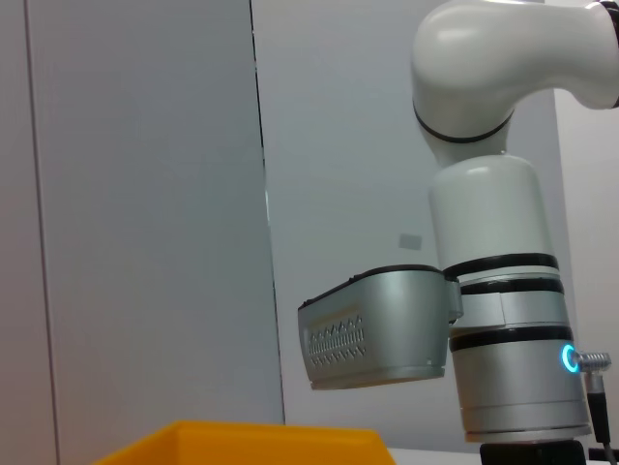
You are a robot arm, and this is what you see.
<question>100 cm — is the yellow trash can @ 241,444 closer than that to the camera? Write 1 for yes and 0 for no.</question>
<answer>1</answer>
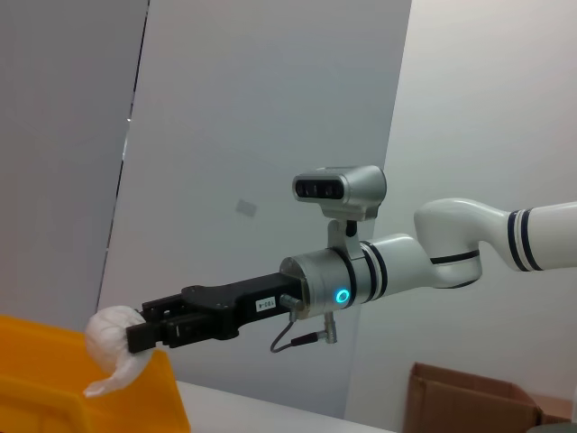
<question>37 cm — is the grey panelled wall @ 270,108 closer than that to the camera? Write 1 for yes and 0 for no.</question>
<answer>0</answer>
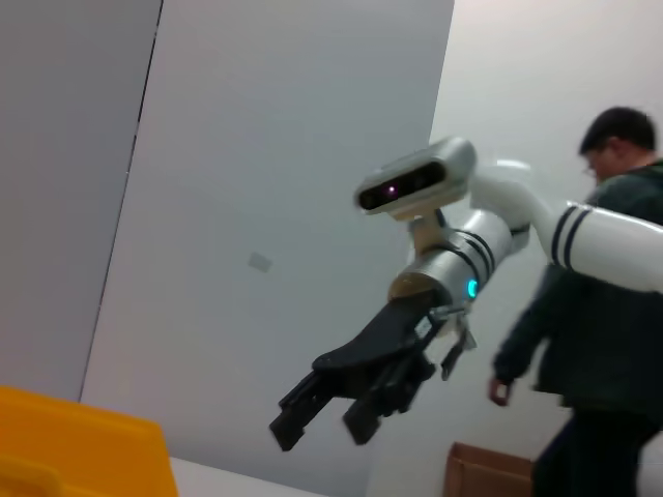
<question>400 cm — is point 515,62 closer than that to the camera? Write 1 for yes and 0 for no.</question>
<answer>1</answer>
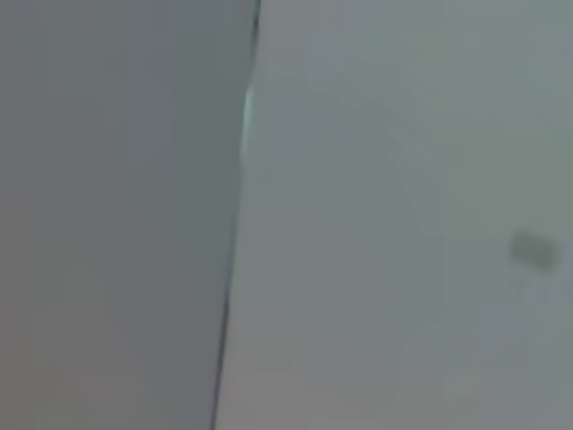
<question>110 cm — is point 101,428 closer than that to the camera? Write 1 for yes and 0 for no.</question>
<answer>1</answer>
